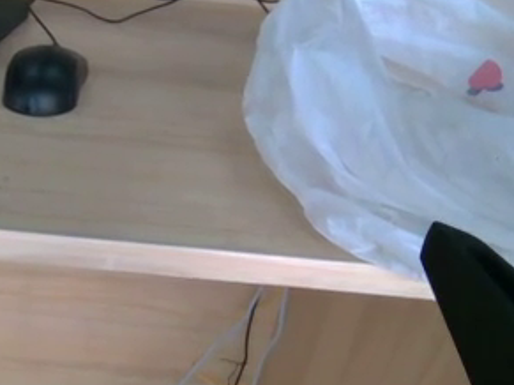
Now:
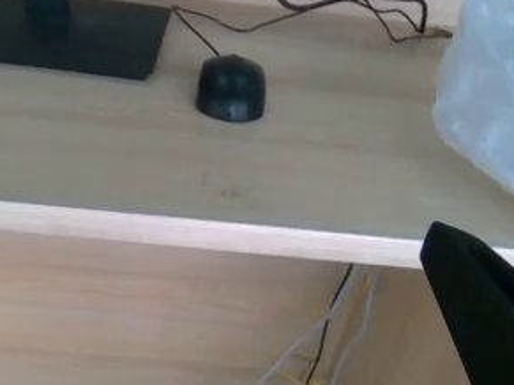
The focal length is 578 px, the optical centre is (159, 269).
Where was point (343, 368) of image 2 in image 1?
[266, 371]
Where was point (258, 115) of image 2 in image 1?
[68, 109]
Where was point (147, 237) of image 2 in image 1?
out of view
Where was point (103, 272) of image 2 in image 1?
[15, 272]
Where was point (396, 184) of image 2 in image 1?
[178, 183]
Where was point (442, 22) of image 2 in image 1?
hidden
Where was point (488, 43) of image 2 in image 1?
[282, 29]
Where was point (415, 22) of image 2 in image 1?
hidden
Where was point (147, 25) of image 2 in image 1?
out of view
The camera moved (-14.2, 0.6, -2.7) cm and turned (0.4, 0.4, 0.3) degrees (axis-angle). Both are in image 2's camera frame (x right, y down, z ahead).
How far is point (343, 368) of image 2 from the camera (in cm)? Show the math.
In image 1: (266, 371)
Lens distortion: small
With the camera's turn undone = (266, 371) rotated by (-0.4, -0.4, -0.3) degrees = (263, 374)
Shift in x = 263 - 343 = -80 px
Pixels from centre = 263 - 159 = 104 px
Depth = (focal length · move right - pixels from centre · move ahead) / shift = (578 · (-14.2) - 104 · (-2.7)) / (-80) = (-8207.6 - (-280.8)) / (-80) = -7926.8 / (-80) = 99.1 cm
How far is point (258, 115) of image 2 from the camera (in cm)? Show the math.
In image 1: (68, 109)
Lens distortion: small
With the camera's turn undone = (68, 109) rotated by (-0.4, -0.4, -0.3) degrees = (63, 114)
Shift in x = 63 - 258 = -195 px
Pixels from centre = 63 - 159 = -96 px
Depth = (focal length · move right - pixels from centre · move ahead) / shift = (578 · (-14.2) - (-96) · (-2.7)) / (-195) = (-8207.6 - 259.2) / (-195) = -8466.8 / (-195) = 43.4 cm
